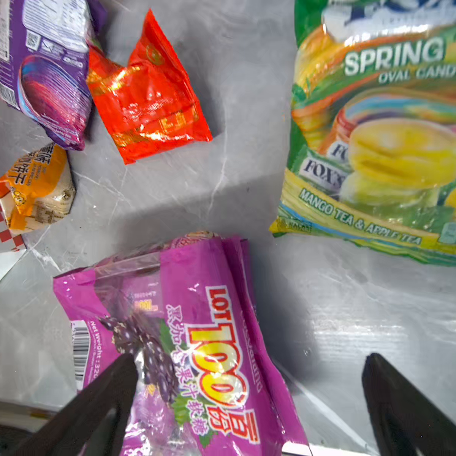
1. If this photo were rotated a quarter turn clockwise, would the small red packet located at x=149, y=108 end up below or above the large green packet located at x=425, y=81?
above
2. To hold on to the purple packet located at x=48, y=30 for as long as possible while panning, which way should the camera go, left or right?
left
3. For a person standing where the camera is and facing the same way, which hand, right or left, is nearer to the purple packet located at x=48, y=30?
left
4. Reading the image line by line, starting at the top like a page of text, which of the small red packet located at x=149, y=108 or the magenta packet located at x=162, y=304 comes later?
the magenta packet
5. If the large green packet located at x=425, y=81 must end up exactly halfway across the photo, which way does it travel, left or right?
left
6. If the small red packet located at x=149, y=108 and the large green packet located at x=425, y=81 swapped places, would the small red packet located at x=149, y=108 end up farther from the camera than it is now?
no
